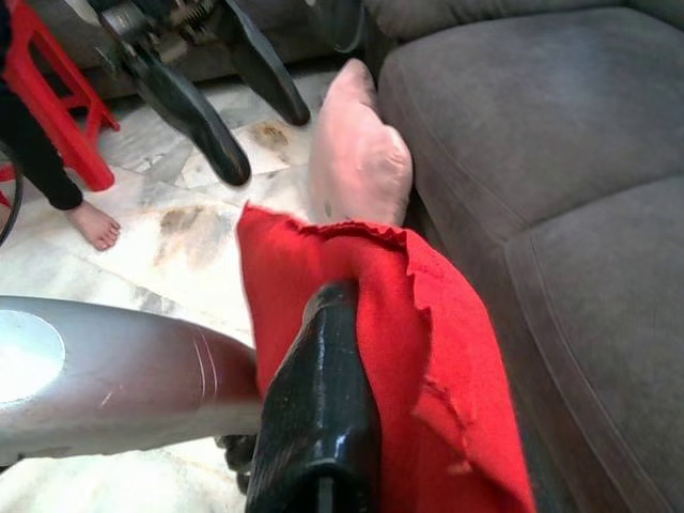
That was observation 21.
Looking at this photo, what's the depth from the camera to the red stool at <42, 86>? Maybe 107.8 cm.
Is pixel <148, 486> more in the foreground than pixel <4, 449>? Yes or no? No.
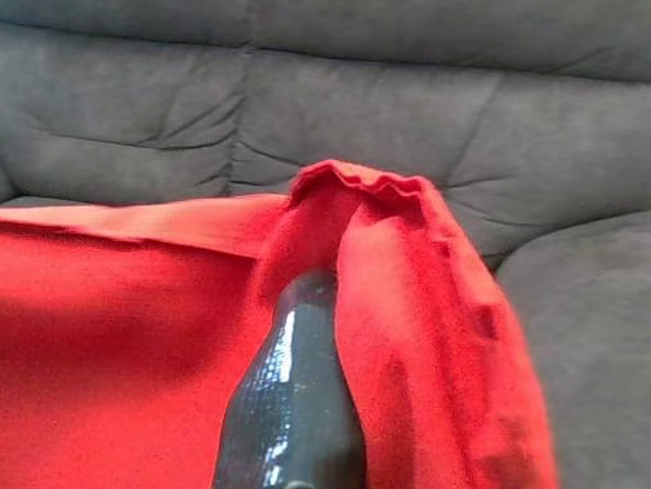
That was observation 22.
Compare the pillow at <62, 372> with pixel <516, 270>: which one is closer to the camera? The pillow at <62, 372> is closer.
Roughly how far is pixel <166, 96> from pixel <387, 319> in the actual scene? Just about 95.7 cm.
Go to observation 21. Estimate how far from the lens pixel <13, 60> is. I'd estimate 101.5 cm.
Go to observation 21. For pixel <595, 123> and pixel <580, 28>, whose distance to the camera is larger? It's pixel <580, 28>.
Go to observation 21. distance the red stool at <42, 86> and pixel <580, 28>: Roughly 124.9 cm.
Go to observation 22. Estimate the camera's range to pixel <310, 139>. Close to 88.0 cm.
